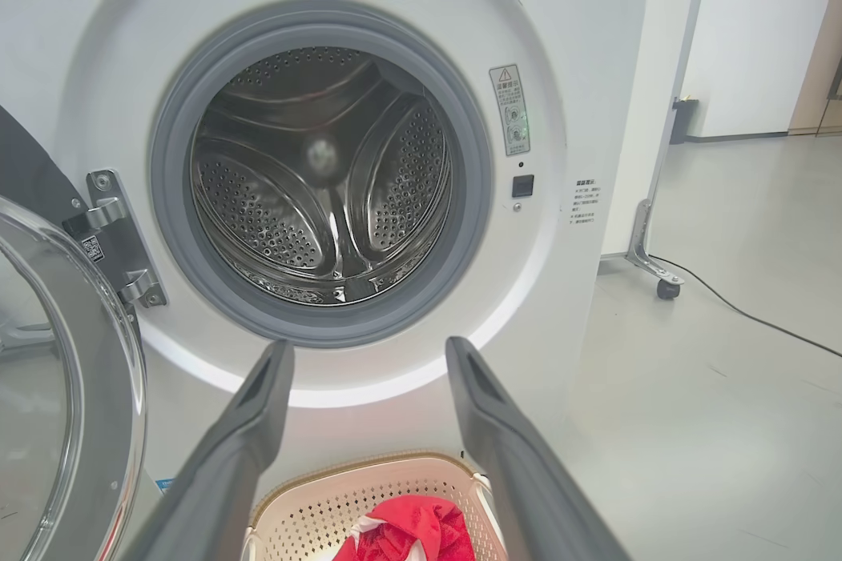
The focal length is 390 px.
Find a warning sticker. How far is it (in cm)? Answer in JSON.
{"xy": [504, 74], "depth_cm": 35.6}
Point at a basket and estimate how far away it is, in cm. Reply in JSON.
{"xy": [308, 513], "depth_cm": 50.8}
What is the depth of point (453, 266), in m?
0.445
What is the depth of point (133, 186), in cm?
37.3
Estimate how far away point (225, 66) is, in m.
0.331
